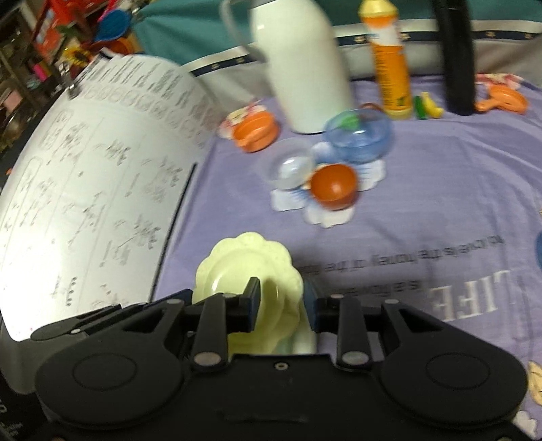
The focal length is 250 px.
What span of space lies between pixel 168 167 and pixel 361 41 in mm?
477

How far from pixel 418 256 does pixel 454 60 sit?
1.077 ft

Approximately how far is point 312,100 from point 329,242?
25.4cm

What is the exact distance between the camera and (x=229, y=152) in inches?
20.38

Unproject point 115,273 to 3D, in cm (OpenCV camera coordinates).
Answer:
(-29.5, 8.7, 37.5)

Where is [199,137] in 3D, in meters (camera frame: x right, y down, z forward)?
(-0.191, -0.205, 0.551)

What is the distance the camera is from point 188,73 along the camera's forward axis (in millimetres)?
535

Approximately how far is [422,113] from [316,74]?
0.198 m

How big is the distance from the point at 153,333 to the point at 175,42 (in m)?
0.730

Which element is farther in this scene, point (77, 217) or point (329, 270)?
point (77, 217)

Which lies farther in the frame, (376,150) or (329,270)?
(376,150)

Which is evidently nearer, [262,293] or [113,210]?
[262,293]

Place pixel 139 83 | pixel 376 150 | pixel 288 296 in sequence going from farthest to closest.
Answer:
pixel 139 83 > pixel 376 150 > pixel 288 296

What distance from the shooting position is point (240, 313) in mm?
95

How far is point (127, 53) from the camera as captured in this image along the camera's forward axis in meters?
0.523

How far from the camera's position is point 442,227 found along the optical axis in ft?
0.833

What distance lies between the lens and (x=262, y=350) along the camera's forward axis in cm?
14.4

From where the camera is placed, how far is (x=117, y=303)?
36.6 cm

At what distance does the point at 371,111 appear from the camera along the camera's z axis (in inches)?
14.28

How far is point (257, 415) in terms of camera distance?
3.9 cm

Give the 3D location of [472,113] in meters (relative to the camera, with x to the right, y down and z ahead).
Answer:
(0.348, -0.201, 0.323)

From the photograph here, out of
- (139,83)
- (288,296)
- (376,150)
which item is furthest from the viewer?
(139,83)

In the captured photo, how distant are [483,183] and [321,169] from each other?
235 mm
